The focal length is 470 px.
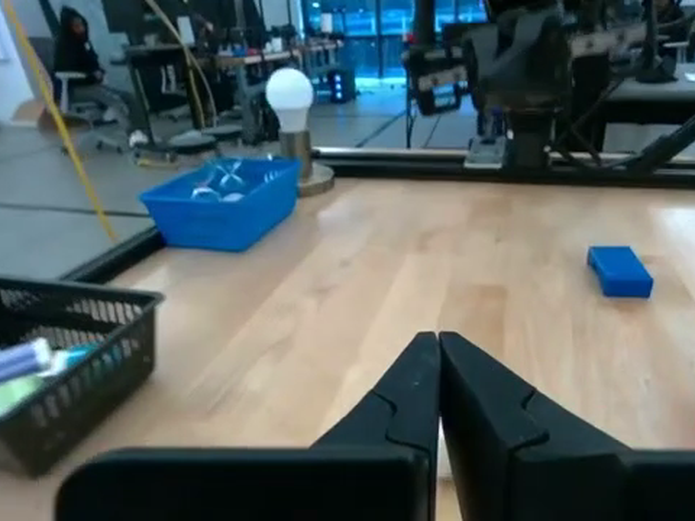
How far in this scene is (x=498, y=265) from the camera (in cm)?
40.6

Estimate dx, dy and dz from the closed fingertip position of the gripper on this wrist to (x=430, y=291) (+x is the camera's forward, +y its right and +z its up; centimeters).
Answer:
(26.9, 4.8, -0.5)

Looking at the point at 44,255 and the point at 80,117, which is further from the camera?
the point at 80,117

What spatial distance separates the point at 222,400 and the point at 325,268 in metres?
0.172

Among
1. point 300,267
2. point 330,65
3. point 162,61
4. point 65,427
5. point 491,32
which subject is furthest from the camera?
point 330,65

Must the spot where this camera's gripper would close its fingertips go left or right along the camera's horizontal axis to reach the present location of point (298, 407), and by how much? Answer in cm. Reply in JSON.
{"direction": "left", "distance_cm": 4.7}

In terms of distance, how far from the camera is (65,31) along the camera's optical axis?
12.621 feet

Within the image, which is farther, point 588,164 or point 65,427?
point 588,164

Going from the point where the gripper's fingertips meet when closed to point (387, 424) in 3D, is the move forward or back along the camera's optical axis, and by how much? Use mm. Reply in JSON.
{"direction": "back", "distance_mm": 45}

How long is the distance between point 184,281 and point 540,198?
406 mm

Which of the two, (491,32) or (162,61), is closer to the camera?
(491,32)

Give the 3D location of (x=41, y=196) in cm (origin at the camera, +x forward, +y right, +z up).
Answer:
(346.5, -212.7, 44.9)

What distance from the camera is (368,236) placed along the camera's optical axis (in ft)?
1.595

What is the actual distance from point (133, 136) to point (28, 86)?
7.767 feet

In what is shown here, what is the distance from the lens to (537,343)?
30.2cm

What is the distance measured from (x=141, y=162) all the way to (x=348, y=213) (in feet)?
12.970

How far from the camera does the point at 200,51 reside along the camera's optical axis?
12.998 feet

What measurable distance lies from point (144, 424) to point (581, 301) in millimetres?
306

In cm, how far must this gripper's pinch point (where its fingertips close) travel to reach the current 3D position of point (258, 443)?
17.5

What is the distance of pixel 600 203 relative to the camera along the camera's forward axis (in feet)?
1.703

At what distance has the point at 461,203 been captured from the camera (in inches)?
21.82

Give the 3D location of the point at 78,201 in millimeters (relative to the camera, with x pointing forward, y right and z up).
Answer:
(3274, -1772, 388)

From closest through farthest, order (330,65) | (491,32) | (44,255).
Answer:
(491,32) < (44,255) < (330,65)

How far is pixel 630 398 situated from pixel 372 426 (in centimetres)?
24.9

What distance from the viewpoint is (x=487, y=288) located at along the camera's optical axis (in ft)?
1.220

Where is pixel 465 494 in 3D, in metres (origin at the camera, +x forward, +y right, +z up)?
(0.079, 0.021, -0.041)

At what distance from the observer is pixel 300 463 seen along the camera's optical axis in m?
0.035
